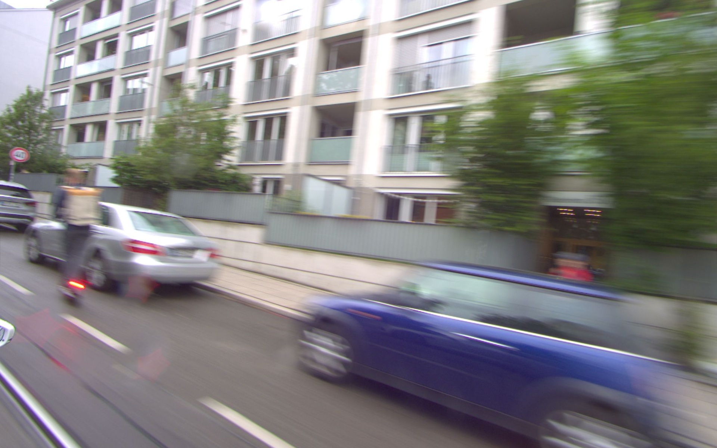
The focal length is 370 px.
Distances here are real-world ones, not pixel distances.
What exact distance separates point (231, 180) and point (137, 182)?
3.61m

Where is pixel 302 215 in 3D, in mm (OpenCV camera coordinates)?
(-1518, -481, 9720)

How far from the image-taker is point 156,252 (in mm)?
6086

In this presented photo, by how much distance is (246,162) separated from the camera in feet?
57.0

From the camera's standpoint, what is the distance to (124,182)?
1460cm

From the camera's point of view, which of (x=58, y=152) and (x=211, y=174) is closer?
(x=211, y=174)

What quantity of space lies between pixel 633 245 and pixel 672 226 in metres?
0.77

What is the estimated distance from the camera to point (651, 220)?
6.13 m

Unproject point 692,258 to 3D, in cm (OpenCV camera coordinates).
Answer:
(567, 40, 628)

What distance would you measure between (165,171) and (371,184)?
24.6 feet

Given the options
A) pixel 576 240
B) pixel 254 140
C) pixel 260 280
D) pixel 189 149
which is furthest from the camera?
pixel 254 140

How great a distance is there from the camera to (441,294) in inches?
179

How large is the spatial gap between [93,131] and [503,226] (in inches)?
1122

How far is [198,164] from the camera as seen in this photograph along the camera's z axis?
13033 millimetres

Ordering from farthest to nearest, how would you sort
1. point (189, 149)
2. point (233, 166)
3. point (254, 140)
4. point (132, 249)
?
point (254, 140), point (233, 166), point (189, 149), point (132, 249)

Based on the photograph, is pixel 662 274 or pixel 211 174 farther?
pixel 211 174

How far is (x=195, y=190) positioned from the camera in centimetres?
1212

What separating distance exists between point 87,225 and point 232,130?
1349 cm

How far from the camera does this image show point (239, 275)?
372 inches

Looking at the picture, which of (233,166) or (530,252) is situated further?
(233,166)

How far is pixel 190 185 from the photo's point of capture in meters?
14.7

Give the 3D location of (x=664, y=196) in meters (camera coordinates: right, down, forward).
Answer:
(4.65, -0.55, 5.63)

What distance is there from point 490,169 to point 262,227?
6281 mm
